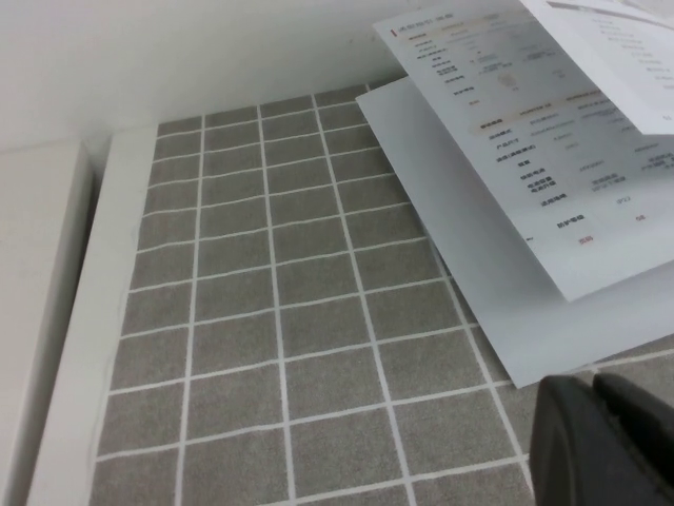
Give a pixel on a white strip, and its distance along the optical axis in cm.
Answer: (85,317), 36.5 cm
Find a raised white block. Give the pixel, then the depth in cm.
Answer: (32,265), 41.5 cm
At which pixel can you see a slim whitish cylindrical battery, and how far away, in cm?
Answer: I can't find the slim whitish cylindrical battery in this picture.
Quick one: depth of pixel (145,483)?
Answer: 27.4 cm.
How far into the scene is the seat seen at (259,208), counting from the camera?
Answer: No seat in view, so I can't say.
